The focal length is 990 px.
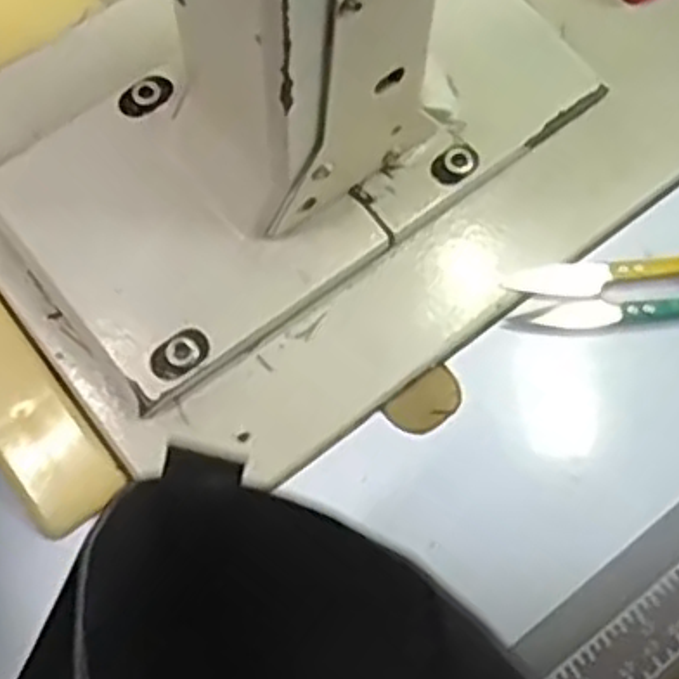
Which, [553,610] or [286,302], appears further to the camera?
[286,302]

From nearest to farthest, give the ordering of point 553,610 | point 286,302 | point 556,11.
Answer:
point 553,610
point 286,302
point 556,11

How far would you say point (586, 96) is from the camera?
1.143ft

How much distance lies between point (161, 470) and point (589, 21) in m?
0.242

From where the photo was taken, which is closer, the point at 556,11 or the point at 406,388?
the point at 406,388

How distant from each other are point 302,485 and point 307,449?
0.013 m

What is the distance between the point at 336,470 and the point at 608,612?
0.297 ft

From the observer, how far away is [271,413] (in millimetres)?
314

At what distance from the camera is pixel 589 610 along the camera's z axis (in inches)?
11.33

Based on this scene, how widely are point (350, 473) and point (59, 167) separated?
0.139 metres

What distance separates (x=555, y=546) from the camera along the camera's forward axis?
11.59 inches

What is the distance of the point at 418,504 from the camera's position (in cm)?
30.2

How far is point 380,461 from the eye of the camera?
0.309 metres

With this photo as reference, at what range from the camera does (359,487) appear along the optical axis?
0.305 m

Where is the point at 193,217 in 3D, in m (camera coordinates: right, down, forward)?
(-0.048, -0.040, 0.324)

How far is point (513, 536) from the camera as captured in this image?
0.298 metres

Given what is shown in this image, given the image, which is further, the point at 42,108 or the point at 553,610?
the point at 42,108

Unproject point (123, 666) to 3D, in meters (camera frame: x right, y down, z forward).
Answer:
(-0.054, 0.081, 0.249)

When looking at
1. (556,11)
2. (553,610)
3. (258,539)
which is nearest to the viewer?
(258,539)

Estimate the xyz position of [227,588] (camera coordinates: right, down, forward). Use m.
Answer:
(-0.027, 0.060, 0.239)

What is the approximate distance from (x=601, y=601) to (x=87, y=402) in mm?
167

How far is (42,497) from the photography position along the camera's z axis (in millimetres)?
306
